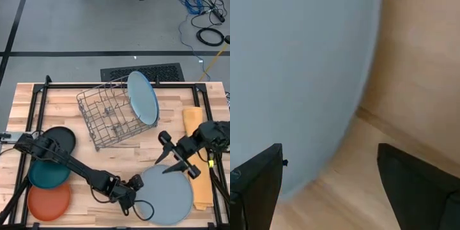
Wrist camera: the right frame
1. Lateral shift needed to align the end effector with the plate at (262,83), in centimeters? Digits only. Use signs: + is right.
-5.0
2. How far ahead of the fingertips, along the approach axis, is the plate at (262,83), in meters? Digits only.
0.060
